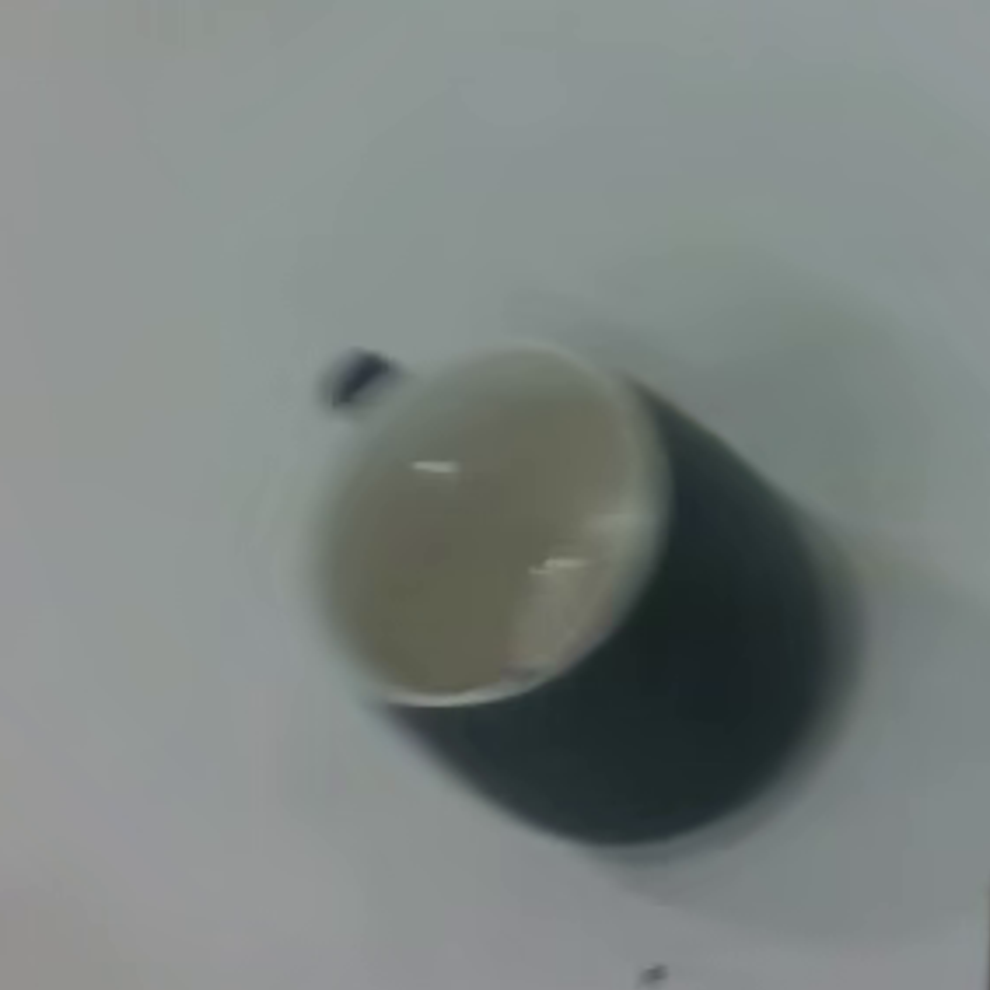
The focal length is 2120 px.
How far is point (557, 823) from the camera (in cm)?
44.5
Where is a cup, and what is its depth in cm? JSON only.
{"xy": [571, 592], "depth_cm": 39.3}
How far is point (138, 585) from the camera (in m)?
0.563
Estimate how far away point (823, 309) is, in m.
0.499
